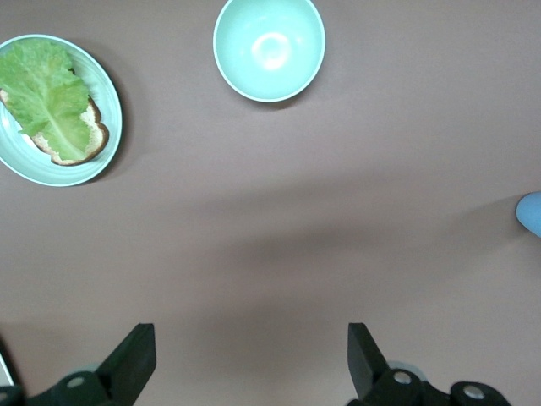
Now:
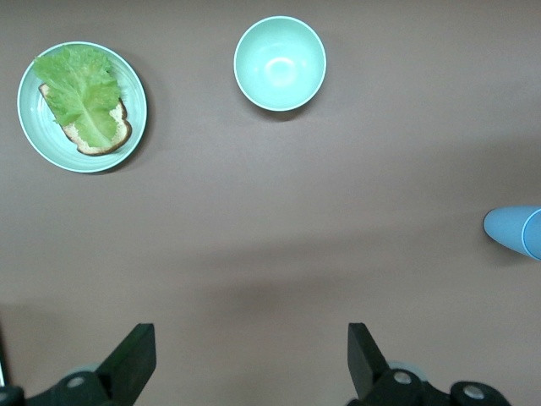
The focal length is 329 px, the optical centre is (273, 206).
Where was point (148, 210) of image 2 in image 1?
[138, 219]
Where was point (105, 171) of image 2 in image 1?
[85, 182]
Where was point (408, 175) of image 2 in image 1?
[428, 161]
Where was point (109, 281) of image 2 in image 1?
[108, 295]
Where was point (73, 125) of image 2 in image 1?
[41, 135]
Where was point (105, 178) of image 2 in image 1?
[87, 188]
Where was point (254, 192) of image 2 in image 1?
[253, 192]
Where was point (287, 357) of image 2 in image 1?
[301, 360]
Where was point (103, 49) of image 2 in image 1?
[61, 41]
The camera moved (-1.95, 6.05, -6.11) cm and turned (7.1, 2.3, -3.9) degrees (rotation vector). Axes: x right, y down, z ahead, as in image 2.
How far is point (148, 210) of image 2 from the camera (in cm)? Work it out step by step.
Same point in image 1: (138, 219)
Lens distortion: small
Corrected for the turn = (138, 219) rotated by (-7.1, -2.3, 3.9) degrees = (119, 251)
Shift in y = 251 - 210 = 41 px
Pixels from centre = 251 - 206 = 45 px
Depth = (focal length * move down - pixels from centre * move ahead) / shift = (329 * 6.05 - 45 * (-6.11)) / 41 = (1990.45 - (-274.95)) / 41 = 2265.4 / 41 = 55.3 cm
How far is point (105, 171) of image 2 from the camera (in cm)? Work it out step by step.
Same point in image 1: (85, 182)
Lens distortion: small
Corrected for the turn = (85, 182) rotated by (-7.1, -2.3, 3.9) degrees = (69, 209)
Shift in y = 209 - 171 = 38 px
Pixels from centre = 209 - 206 = 3 px
Depth = (focal length * move down - pixels from centre * move ahead) / shift = (329 * 6.05 - 3 * (-6.11)) / 38 = (1990.45 - (-18.33)) / 38 = 2008.78 / 38 = 52.9 cm
